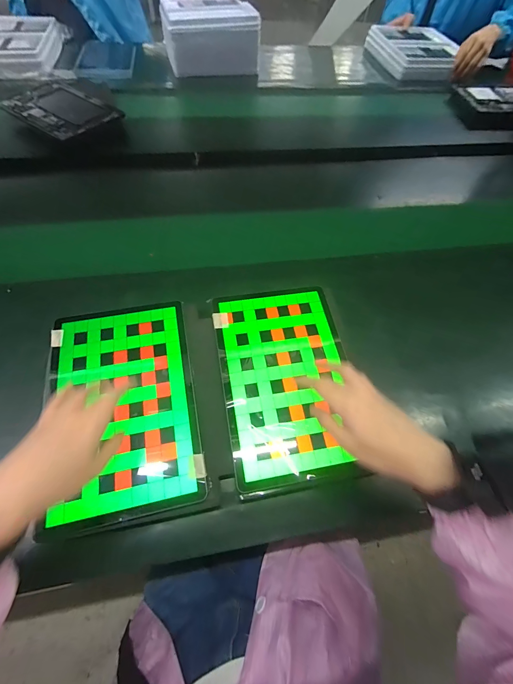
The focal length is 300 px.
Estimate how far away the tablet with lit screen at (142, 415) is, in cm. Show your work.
Opposite edges: (120, 310), (118, 527)
Real size: about 25.6 cm
Apparent size = sqrt((120 - 118)^2 + (527 - 310)^2) = 217 px
Distance from the camera = focal length * real size / apparent size = 300 * 25.6 / 217 = 35.4 cm
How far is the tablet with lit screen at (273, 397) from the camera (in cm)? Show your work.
Opposite edges: (267, 293), (302, 489)
Real size: about 25.6 cm
Apparent size = sqrt((302 - 267)^2 + (489 - 293)^2) = 199 px
Distance from the camera = focal length * real size / apparent size = 300 * 25.6 / 199 = 38.6 cm
